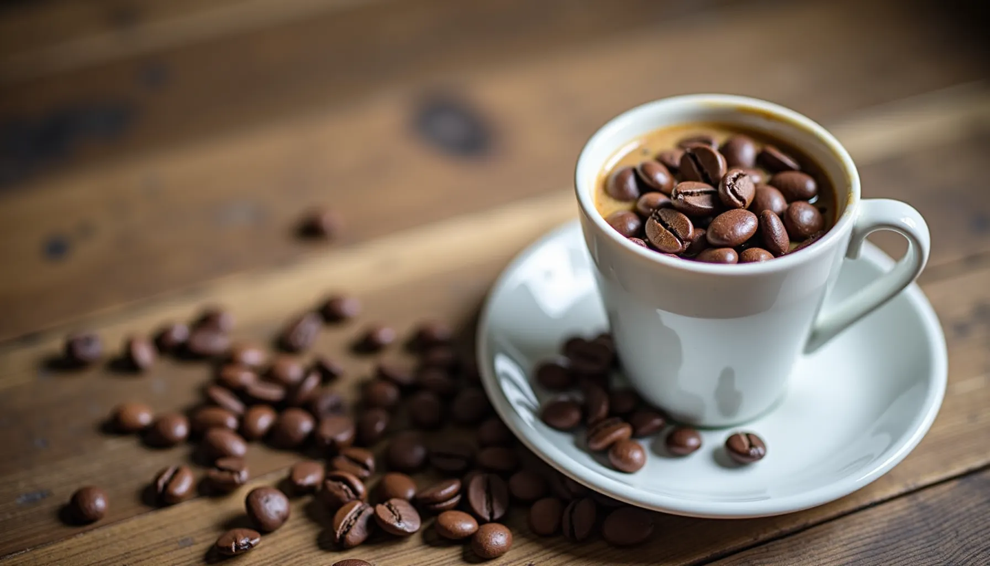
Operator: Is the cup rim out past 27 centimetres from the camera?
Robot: yes
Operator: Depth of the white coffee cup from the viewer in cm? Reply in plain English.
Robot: The estimated depth of the white coffee cup from the camera is 34.7 centimetres.
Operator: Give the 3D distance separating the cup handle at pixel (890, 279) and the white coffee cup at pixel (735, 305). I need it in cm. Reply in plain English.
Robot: The vector from the cup handle at pixel (890, 279) to the white coffee cup at pixel (735, 305) has a length of 4.9 centimetres.
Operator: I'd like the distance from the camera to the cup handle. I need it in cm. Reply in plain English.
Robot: From where the picture was taken, the cup handle is about 36.9 centimetres away.
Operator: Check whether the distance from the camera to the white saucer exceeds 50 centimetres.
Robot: no
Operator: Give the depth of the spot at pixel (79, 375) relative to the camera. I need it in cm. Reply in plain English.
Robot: Looking through the camera, the spot at pixel (79, 375) is about 43.6 centimetres away.
